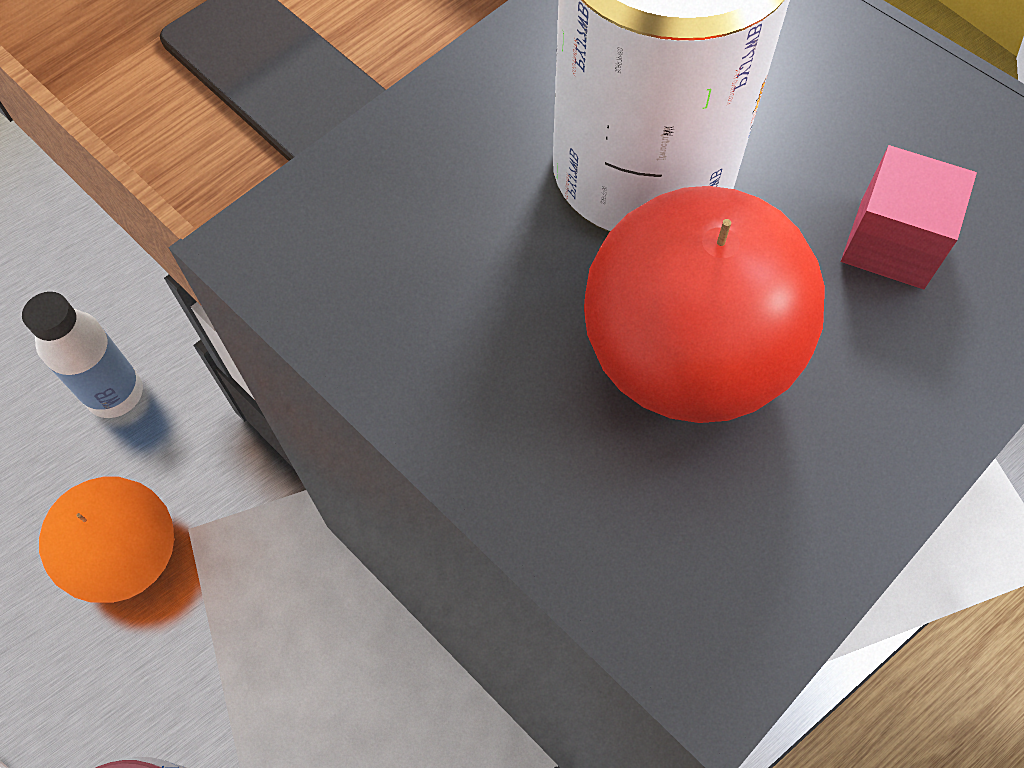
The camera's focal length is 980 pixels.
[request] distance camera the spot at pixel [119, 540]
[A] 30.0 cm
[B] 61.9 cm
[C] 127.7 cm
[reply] [B]
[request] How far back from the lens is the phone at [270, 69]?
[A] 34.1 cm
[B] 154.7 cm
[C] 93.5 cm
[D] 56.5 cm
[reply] [D]
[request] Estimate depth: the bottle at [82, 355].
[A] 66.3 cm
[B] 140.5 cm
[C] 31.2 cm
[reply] [A]
